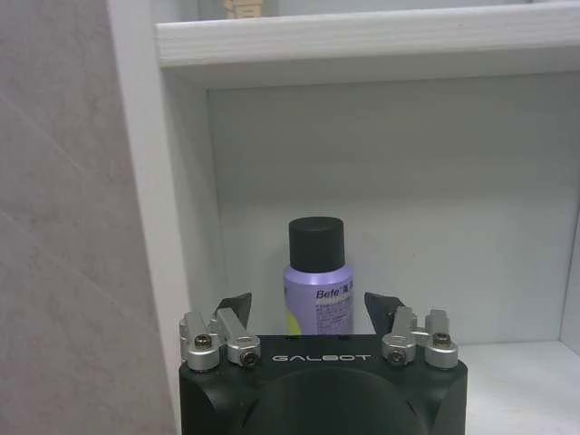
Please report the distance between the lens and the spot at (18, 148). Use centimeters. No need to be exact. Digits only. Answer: 25
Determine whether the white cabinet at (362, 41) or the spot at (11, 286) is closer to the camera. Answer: white cabinet at (362, 41)
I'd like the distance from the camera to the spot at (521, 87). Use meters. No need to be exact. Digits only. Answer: 0.23
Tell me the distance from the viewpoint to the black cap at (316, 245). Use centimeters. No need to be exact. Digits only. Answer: 20
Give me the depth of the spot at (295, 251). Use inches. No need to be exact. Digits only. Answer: 8
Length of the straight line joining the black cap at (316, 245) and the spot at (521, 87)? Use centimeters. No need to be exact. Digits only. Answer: 17
